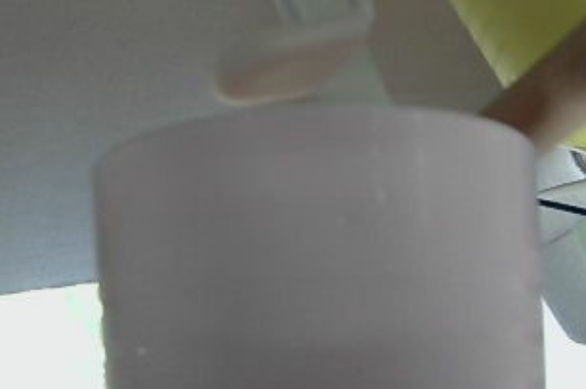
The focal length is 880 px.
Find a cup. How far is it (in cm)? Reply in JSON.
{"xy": [323, 281], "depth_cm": 9.6}
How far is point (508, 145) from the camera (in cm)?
11.0
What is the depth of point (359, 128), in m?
0.098
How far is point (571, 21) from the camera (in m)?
0.188
